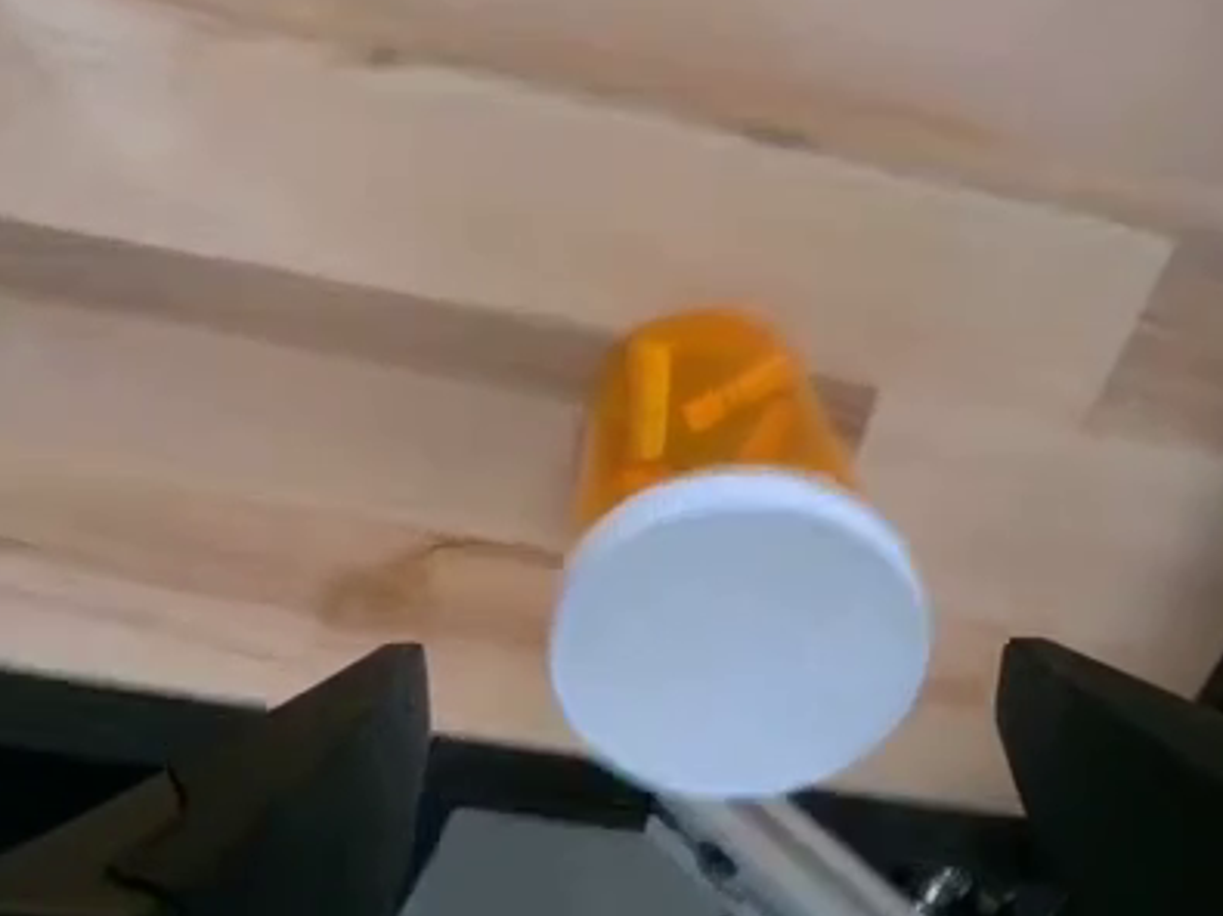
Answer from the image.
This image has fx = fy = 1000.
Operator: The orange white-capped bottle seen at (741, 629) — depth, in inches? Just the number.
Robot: 4.5
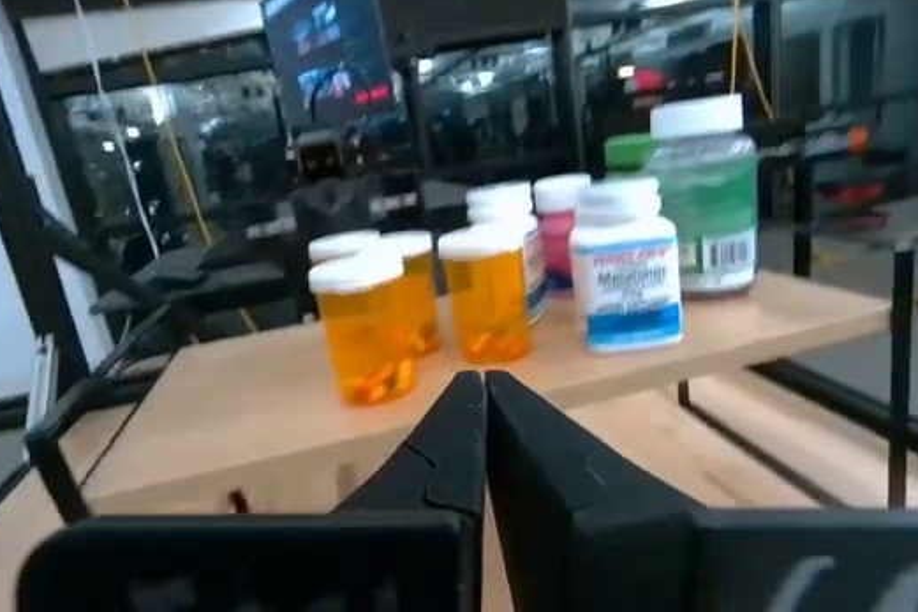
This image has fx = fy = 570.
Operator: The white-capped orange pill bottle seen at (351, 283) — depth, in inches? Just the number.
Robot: 10.1
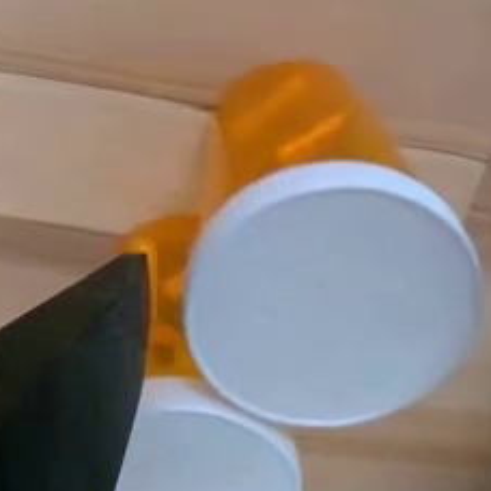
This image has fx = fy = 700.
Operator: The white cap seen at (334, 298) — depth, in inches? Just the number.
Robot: 4.1
